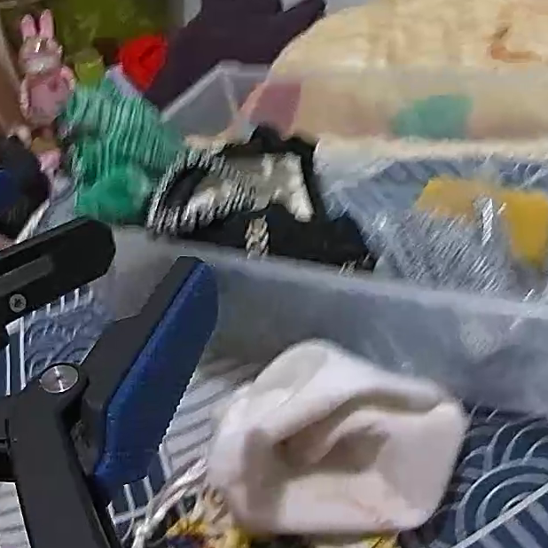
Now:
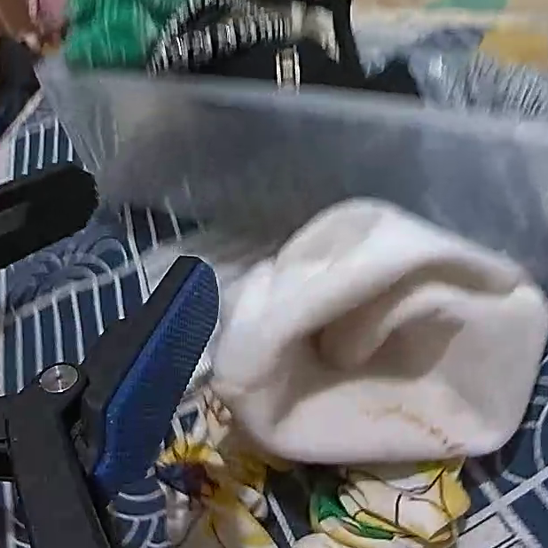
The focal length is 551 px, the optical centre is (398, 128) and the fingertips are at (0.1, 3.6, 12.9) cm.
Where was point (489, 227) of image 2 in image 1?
[416, 358]
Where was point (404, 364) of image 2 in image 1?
[347, 463]
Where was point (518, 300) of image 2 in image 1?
[437, 414]
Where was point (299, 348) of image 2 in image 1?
[270, 453]
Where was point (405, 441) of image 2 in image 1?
[350, 518]
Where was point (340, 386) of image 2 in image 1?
[300, 478]
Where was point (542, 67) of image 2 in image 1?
[466, 221]
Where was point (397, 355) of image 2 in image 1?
[341, 457]
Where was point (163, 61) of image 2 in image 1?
[155, 226]
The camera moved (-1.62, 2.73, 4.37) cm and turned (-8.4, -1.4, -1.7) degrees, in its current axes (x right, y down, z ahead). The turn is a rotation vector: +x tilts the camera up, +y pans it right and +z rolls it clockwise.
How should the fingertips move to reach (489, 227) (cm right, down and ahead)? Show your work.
In image 1: (416, 358)
Lens distortion: large, but it mostly cancels out here
Without the rotation = (416, 358) rotated by (8.4, 1.4, 1.7) degrees = (423, 269)
Parallax in x = 423 - 489 = -66 px
Pixels from centre = 423 - 398 = 25 px
Depth = (focal length × move right - pixels from centre × move ahead) / parallax = (551 × (-1.62) - 25 × 4.37) / (-66) = (-892.62 - 109.25) / (-66) = -1001.87 / (-66) = 15.2 cm
Right of the camera = (x - centre x) × depth / focal length = (489 - 398) × 15.2 / 551 = 2.5 cm
Down from the camera = (y - centre y) × depth / focal length = (227 - 128) × 15.2 / 551 = 2.7 cm
From the fingertips = (right, down, depth) - fingertips = (2.5, 2.7, 15.2) - (0.1, 3.6, 12.9) = (2.4, -0.9, 2.3) cm
Would the fingertips close on that exact spot? no
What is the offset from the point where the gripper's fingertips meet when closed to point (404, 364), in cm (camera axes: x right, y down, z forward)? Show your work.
In image 1: (347, 463)
Lens distortion: too large to triangulate
Depth ≈ 11.7 cm
Right of the camera ≈ 0.1 cm
Down from the camera ≈ 5.3 cm
From the fingertips = (right, down, depth) - fingertips = (0.1, 5.3, 11.7) - (0.1, 3.6, 12.9) = (0.0, 1.7, -1.2) cm
Would the fingertips close on that exact spot? maybe
